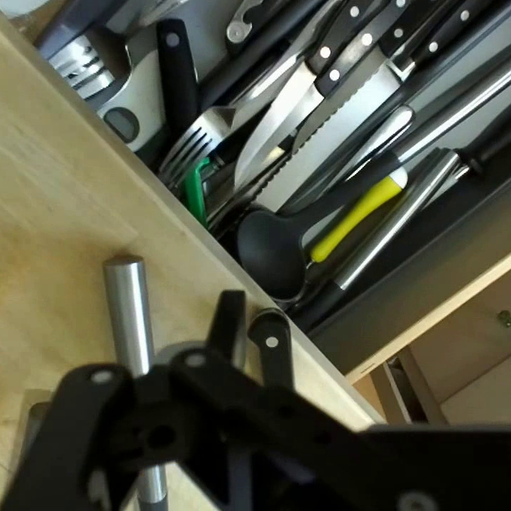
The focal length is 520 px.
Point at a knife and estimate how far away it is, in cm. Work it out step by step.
Location: (300, 96)
Edges: (287, 81), (318, 104)
Size in pixels = sqrt((318 - 287)**2 + (104 - 81)**2) = 39 px
Physical size ~ 3.2 cm
Distance from the camera = focal length * physical size / size in pixels = 520 * 3.2 / 39 = 42.7 cm
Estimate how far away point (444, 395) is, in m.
1.10
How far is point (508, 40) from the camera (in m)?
0.44
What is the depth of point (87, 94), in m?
0.42
